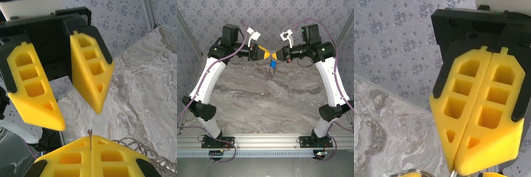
Given the spot at pixel (419, 42) and the spot at pixel (506, 10), return the one closer to the camera. Answer: spot at pixel (506, 10)
Please tell me the depth of the spot at pixel (505, 95) as seen from the camera. In m, please. No need to be exact. Number only. Answer: 0.11
Of the spot at pixel (446, 74) and the spot at pixel (482, 143), which is a longer way from the camera? Answer: spot at pixel (446, 74)
the spot at pixel (528, 98) further than 0.2 m from cam Answer: nope
